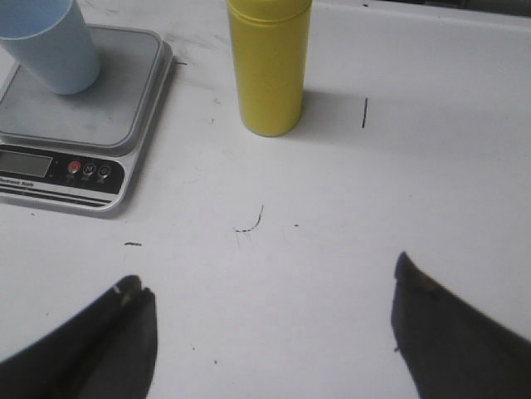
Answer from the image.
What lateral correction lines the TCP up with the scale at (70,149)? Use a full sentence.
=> The horizontal offset in the image from the tool tip to the scale at (70,149) is 18.8 cm to the left.
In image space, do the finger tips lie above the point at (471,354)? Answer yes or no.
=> Yes.
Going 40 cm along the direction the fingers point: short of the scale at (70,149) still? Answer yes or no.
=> No
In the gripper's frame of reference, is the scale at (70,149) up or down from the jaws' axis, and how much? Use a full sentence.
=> In the end effector's frame, the vertical correction needed to align with the scale at (70,149) is 3.0 cm down.
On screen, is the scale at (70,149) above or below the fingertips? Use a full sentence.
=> The scale at (70,149) appears above the fingertips in the picture.
